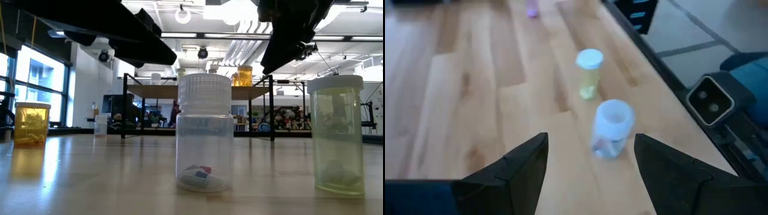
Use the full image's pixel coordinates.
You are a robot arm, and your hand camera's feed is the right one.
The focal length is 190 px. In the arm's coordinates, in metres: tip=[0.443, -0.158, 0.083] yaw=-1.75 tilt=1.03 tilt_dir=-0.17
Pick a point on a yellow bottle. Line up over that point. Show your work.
Yellow bottle: at (588, 74)
Spot straight below the gripper: (590, 193)
Offset right in the picture ≈ 0.001 m
Offset up in the picture ≈ 0.110 m
Picture right, in the arm's axes = (cos(yaw), sin(yaw)) = (cos(-1.75), sin(-1.75)) = (-0.178, -0.984)
Picture up, in the arm's axes = (-sin(yaw), cos(yaw)) = (0.984, -0.178)
Move = offset right × picture right + offset up × picture up = 0.001 × (-0.178, -0.984) + 0.110 × (0.984, -0.178) = (0.108, -0.021) m
New position = tip + move = (0.443, -0.158) + (0.108, -0.021) = (0.551, -0.179) m
Length of the move = √(0.108² + (-0.021)²) = 0.110 m
Lined up already (within 0.02 m)? 0.110 ≥ 0.02, so no
